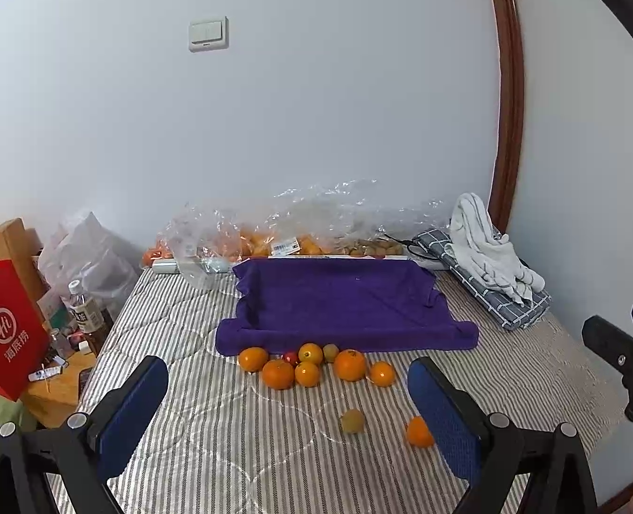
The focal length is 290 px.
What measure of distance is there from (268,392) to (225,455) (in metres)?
0.101

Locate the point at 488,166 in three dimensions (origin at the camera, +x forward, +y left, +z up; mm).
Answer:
(725, -515, 273)

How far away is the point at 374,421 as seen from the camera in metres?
0.299

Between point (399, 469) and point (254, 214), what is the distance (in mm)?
565

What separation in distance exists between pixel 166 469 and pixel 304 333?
0.815 feet

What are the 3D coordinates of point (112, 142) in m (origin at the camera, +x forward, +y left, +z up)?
(0.528, 0.478, 0.286)

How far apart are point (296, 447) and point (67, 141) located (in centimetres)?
82.5

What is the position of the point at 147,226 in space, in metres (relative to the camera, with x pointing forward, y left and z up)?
(0.642, 0.426, 0.085)

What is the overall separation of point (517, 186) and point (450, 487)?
2.609ft

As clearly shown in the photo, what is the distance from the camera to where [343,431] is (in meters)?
0.284

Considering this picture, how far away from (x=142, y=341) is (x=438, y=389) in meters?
0.440

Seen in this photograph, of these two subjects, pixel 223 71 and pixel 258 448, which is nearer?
pixel 258 448

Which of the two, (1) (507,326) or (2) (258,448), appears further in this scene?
(1) (507,326)

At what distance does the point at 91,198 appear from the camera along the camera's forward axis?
0.573m

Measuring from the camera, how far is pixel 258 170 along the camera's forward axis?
2.090 feet

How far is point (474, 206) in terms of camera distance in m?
0.576

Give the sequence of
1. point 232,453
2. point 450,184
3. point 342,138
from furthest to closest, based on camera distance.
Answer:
1. point 450,184
2. point 342,138
3. point 232,453

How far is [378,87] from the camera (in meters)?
0.589

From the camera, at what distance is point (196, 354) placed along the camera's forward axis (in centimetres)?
37.4

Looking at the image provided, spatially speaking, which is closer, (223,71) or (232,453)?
(232,453)

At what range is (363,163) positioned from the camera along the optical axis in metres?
0.671

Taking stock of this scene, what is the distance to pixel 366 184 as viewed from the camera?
2.013 feet

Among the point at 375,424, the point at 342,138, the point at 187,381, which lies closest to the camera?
the point at 375,424
